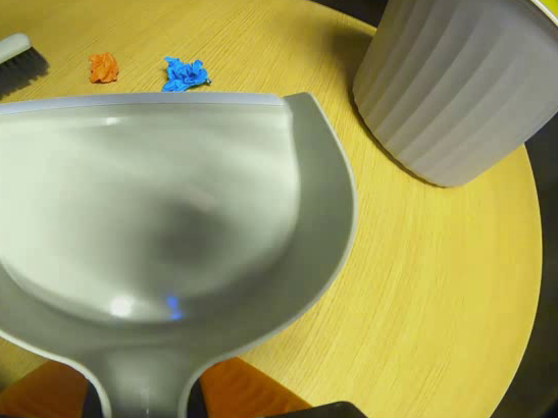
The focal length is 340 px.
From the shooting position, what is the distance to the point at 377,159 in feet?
1.05

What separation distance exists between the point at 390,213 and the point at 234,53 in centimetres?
25.4

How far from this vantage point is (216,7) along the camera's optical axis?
1.286 feet

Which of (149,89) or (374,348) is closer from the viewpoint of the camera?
(374,348)

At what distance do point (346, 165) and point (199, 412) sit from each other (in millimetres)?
136

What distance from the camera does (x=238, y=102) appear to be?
0.18 meters

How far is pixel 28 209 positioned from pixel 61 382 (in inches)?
4.07

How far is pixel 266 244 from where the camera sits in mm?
171

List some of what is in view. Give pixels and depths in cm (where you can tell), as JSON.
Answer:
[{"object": "bin", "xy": [456, 79]}, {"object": "grey dustpan", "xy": [141, 211], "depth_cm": 15.4}]

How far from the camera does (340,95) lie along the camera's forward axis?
353 millimetres

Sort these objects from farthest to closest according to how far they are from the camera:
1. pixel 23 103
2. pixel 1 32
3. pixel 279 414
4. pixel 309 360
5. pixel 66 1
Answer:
pixel 66 1 → pixel 1 32 → pixel 309 360 → pixel 23 103 → pixel 279 414

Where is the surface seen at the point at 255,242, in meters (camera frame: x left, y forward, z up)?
(0.012, 0.170, -0.019)

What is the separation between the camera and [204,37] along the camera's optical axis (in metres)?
0.34

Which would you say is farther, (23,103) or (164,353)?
(23,103)

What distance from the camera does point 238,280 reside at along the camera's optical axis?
0.525 ft

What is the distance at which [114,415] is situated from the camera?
7.5 centimetres

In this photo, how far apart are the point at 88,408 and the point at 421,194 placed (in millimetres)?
335

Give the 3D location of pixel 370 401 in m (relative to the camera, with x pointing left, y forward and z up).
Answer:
(-0.095, 0.215, -0.167)
